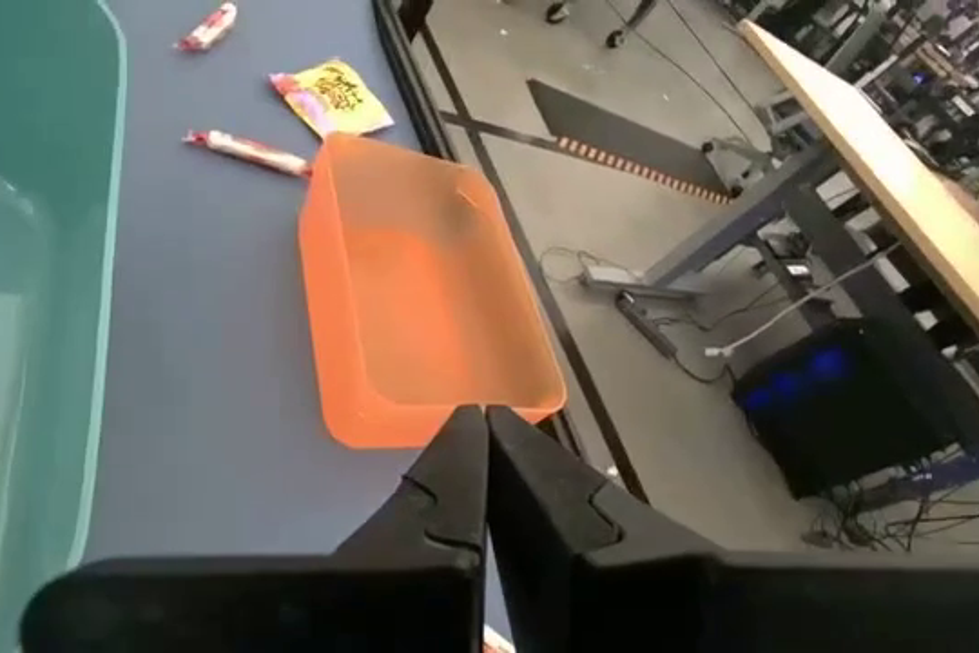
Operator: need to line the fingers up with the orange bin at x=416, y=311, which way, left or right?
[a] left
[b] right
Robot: [a] left
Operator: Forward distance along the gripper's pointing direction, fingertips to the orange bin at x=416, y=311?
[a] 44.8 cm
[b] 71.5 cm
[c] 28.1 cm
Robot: [c] 28.1 cm
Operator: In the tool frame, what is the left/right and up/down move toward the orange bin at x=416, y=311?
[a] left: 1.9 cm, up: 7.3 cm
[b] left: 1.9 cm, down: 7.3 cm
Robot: [b] left: 1.9 cm, down: 7.3 cm
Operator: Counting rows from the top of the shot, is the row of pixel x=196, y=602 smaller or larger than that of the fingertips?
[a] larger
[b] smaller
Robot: [a] larger
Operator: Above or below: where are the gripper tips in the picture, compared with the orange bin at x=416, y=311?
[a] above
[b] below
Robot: [b] below
